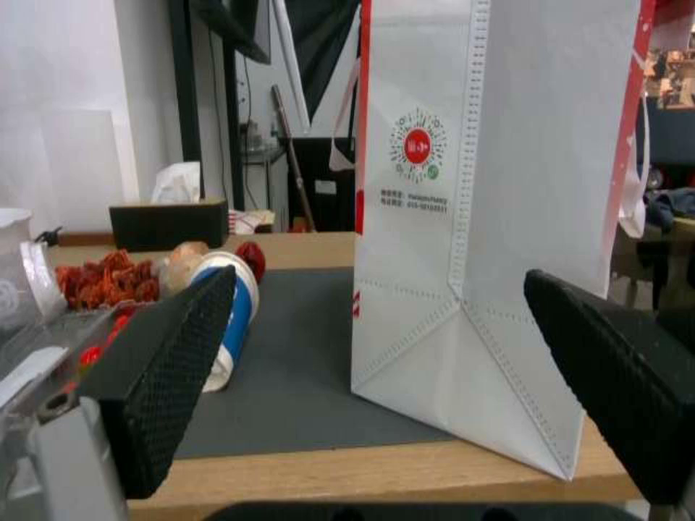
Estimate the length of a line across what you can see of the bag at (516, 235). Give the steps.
Physical span ≈ 18.5 cm
Edges: (356, 230), (612, 239)
Span in pixels = sqrt((612 - 356)^2 + (239 - 230)^2) = 256 px
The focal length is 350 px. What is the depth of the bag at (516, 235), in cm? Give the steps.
Depth = focal length * physical span / span in pixels = 350 * 18.5 / 256 = 25.3 cm
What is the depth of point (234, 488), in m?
0.27
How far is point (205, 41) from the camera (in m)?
1.09
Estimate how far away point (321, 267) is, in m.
0.67
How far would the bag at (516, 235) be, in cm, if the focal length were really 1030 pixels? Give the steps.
Depth = focal length * physical span / span in pixels = 1030 * 18.5 / 256 = 74.4 cm
